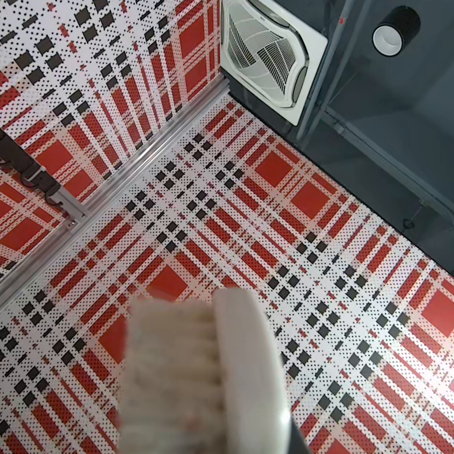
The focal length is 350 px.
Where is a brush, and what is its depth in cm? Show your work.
Pixel: (171, 435)
Endpoints: (118, 405), (287, 405)
Size in pixels = 287 - 118 = 169 px
Real size ≈ 3.1 cm
Depth = focal length × real size / size in pixels = 350 × 3.1 / 169 = 6.4 cm
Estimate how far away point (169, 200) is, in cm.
86.2
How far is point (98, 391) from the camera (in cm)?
73.1
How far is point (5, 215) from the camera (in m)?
0.664
